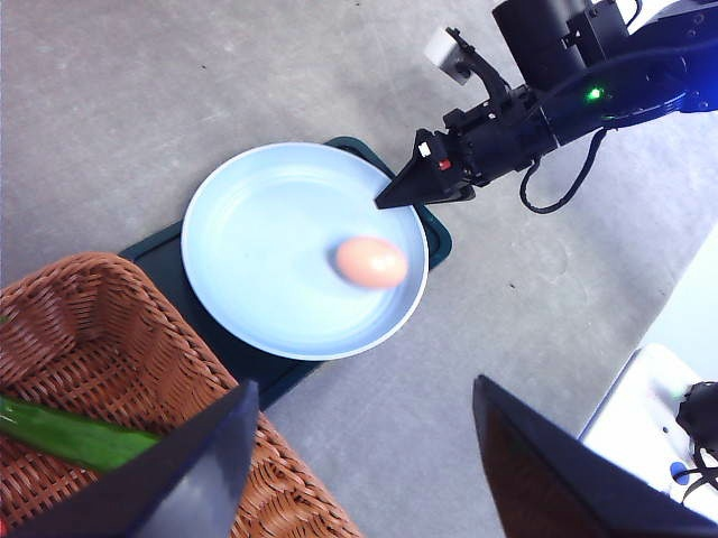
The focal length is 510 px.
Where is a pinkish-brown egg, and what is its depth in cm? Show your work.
Pixel: (370, 261)
Edge pixels: (336, 262), (407, 262)
Apparent size = 407 - 336 = 71 px
Actual size ≈ 6.3 cm
Distance from the camera = focal length * actual size / apparent size = 510 * 6.3 / 71 = 45.3 cm
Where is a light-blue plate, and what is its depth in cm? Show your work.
Pixel: (270, 248)
Edge pixels: (181, 251), (427, 251)
Apparent size = 427 - 181 = 246 px
Actual size ≈ 20.5 cm
Distance from the camera = focal length * actual size / apparent size = 510 * 20.5 / 246 = 42.5 cm
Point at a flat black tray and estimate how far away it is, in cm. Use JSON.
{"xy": [282, 376], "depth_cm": 39.1}
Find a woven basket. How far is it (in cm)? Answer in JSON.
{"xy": [91, 359], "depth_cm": 35.4}
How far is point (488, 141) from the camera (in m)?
0.397
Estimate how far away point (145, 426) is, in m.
0.341
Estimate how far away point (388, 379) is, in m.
0.419
